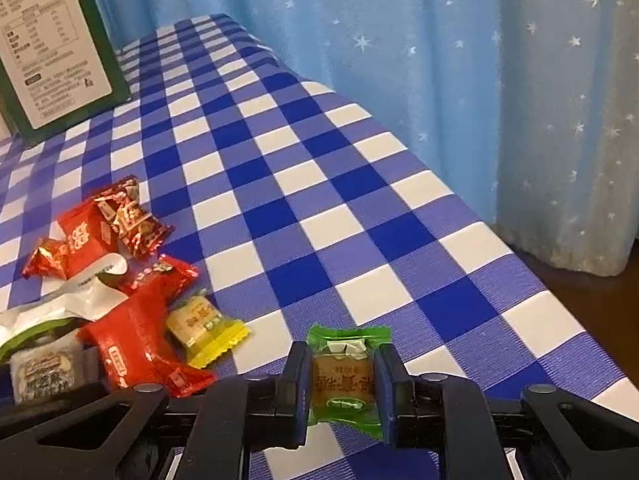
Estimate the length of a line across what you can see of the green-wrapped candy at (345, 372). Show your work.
Actual size ~ 2.7 cm
Opposite edges: (341, 422), (349, 328)
Size in the image = sqrt((349 - 341)**2 + (422 - 328)**2) = 94 px
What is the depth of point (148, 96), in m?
0.462
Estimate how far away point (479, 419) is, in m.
0.078
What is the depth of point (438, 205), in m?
0.267
